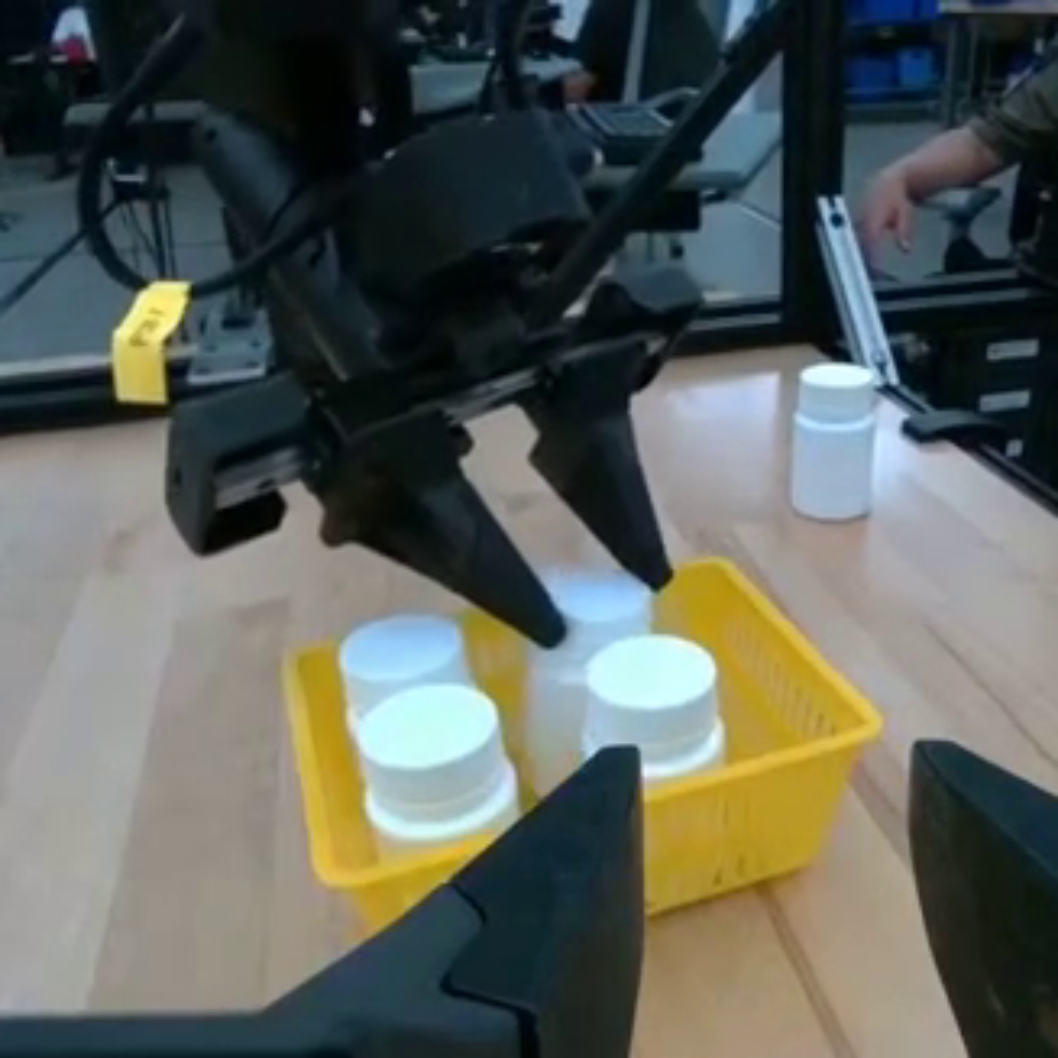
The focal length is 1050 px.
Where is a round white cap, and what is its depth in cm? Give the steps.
Position in the image: (428, 739)
Endpoints: (364, 763), (501, 738)
Apparent size = sqrt((501 - 364)**2 + (763 - 738)**2) = 139 px
Physical size ~ 3.3 cm
Depth = focal length * physical size / apparent size = 1050 * 3.3 / 139 = 24.9 cm
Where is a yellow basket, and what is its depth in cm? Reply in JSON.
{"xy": [739, 823], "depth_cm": 28.0}
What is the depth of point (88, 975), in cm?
28.5
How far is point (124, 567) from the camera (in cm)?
49.4
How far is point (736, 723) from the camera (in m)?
0.347
